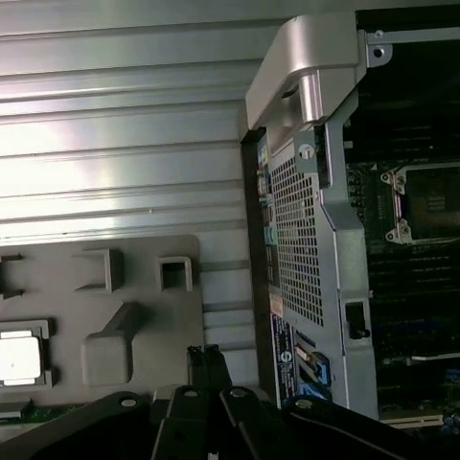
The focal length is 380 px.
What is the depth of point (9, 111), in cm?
37.1
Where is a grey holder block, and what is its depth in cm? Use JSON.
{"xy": [106, 352], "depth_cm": 22.5}
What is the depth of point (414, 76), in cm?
27.4
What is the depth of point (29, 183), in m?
0.370
